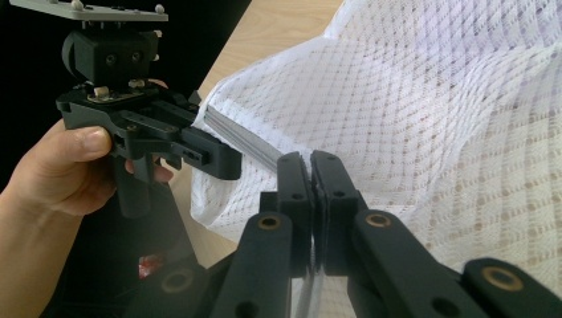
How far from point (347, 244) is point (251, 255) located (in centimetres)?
3.0

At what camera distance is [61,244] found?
0.734 feet

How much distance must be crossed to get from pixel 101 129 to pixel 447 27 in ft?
0.679

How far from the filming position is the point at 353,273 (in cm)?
7.4

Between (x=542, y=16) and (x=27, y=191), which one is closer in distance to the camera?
(x=542, y=16)

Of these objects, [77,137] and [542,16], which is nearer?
[542,16]

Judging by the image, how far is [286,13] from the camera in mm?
347

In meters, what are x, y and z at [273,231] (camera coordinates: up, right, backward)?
(-0.017, -0.002, -0.066)

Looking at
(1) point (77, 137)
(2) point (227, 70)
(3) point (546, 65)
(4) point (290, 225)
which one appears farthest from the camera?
(2) point (227, 70)

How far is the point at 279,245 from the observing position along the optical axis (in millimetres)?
62

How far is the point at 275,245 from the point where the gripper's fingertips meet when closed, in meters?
0.053

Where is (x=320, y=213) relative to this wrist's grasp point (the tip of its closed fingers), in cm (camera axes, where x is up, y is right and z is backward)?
(-0.9, 0.2, 3.2)

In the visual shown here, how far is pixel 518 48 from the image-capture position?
5.22 inches

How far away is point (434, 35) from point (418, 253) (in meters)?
0.151

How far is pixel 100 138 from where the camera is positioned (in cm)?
17.2

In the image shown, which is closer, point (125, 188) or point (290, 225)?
point (290, 225)

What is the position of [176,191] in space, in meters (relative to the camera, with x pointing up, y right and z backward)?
(-0.045, -0.140, -0.389)

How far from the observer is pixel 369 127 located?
6.56 inches

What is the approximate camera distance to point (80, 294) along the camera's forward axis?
119.0 cm

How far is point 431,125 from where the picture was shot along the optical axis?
0.513 feet

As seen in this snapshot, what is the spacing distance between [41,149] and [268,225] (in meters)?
0.171

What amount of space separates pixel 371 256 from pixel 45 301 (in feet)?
1.052

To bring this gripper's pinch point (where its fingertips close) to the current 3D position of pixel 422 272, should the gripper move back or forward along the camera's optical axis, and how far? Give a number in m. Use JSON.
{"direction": "back", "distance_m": 0.059}

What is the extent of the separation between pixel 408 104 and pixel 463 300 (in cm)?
14.0

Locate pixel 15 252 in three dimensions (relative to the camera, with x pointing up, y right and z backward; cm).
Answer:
(-6.7, -19.0, -20.6)

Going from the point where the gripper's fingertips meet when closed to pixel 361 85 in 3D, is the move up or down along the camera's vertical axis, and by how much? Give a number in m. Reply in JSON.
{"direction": "up", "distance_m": 0.053}

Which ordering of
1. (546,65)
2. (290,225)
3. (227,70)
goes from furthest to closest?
(227,70), (546,65), (290,225)
